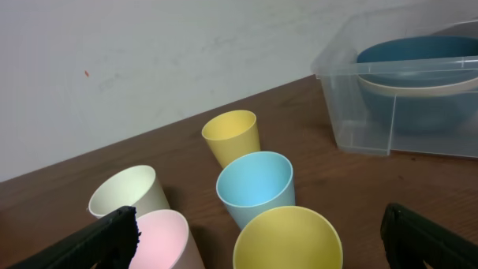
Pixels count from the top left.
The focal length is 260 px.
wrist image vertical delta from the gripper axis to the yellow cup at (288, 240): Down: 11.5 cm
the container at (438, 117) lateral side vs the fingertips: Right
depth to the light blue cup at (255, 186): 31.0 cm
